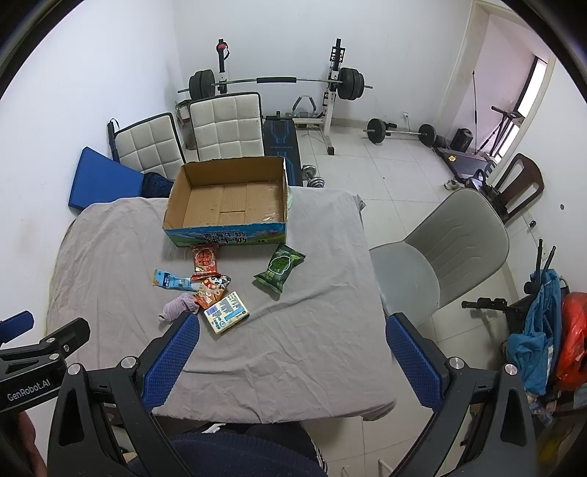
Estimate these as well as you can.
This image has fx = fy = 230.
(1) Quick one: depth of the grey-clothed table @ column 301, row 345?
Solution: Roughly 0.49 metres.
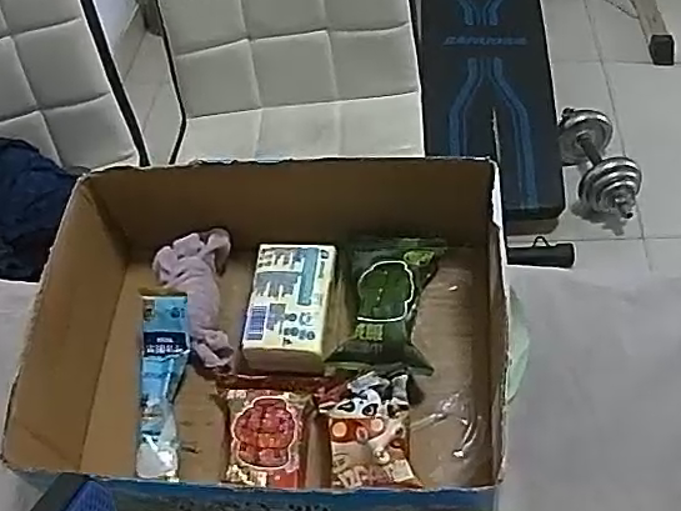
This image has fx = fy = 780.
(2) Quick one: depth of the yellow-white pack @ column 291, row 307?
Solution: Roughly 0.56 metres.
